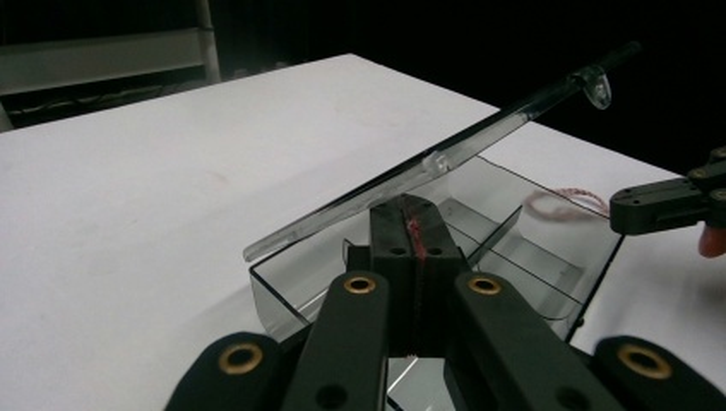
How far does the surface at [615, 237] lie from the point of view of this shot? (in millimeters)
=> 223 mm
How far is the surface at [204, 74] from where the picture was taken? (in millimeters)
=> 1676 mm
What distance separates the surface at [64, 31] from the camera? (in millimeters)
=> 1293 mm
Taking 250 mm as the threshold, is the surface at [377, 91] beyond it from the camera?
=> yes
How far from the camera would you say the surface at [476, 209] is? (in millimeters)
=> 291 mm
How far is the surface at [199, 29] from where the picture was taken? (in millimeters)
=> 1544 mm
